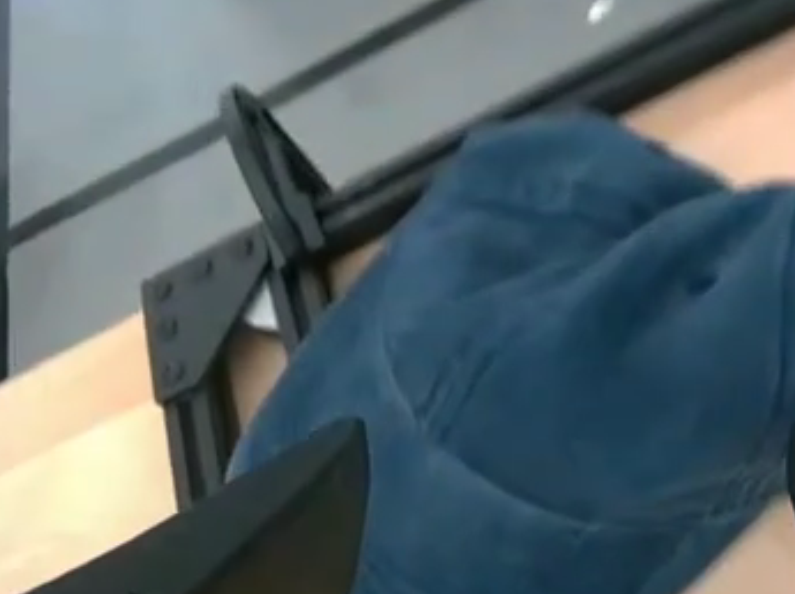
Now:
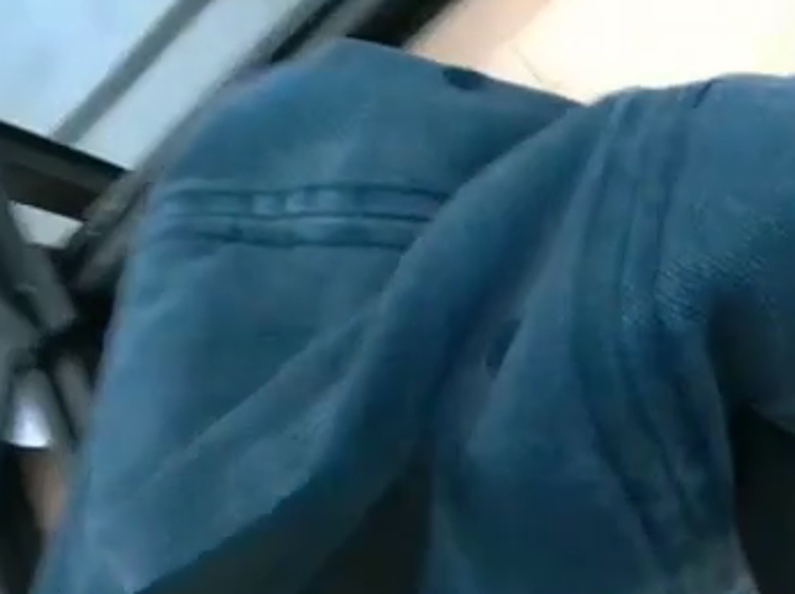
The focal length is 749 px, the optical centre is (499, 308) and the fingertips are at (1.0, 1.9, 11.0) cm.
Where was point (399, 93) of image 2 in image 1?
[617, 148]
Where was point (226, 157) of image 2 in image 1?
[500, 162]
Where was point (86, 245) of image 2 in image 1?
[339, 203]
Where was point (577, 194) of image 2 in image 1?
[763, 226]
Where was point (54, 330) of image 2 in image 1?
[310, 248]
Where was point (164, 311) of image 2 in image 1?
[451, 232]
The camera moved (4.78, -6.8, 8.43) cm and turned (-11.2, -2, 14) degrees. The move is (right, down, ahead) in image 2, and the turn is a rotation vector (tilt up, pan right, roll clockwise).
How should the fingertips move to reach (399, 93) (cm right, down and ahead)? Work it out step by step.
In image 1: (617, 148)
Lens distortion: small
Corrected for the turn = (617, 148) rotated by (11.2, 2, -14) degrees = (589, -44)
Parallax in x = 589 - 399 = 190 px
Pixels from centre = 589 - 499 = 90 px
Depth = (focal length × move right - pixels from centre × move ahead) / parallax = (749 × 4.78 - 90 × 8.43) / 190 = (3580.22 - 758.7) / 190 = 2821.52 / 190 = 14.9 cm
Right of the camera = (x - centre x) × depth / focal length = (399 - 499) × 14.9 / 749 = -2.0 cm
Down from the camera = (y - centre y) × depth / focal length = (93 - 308) × 14.9 / 749 = -4.3 cm
From the fingertips = (right, down, depth) - fingertips = (-2.0, -4.3, 14.9) - (1.0, 1.9, 11.0) = (-3.0, -6.2, 3.9) cm
Between the fingers? no
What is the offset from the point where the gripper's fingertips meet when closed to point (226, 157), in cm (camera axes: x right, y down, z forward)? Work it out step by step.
In image 1: (500, 162)
Lens distortion: small
Corrected for the turn = (500, 162) rotated by (11.2, 2, -14) degrees = (471, 5)
Parallax in x = 471 - 226 = 245 px
Pixels from centre = 471 - 499 = -28 px
Depth = (focal length × move right - pixels from centre × move ahead) / parallax = (749 × 4.78 - (-28) × 8.43) / 245 = (3580.22 - (-236.04)) / 245 = 3816.26 / 245 = 15.6 cm
Right of the camera = (x - centre x) × depth / focal length = (226 - 499) × 15.6 / 749 = -5.7 cm
Down from the camera = (y - centre y) × depth / focal length = (157 - 308) × 15.6 / 749 = -3.1 cm
From the fingertips = (right, down, depth) - fingertips = (-5.7, -3.1, 15.6) - (1.0, 1.9, 11.0) = (-6.7, -5.0, 4.6) cm
Between the fingers? no
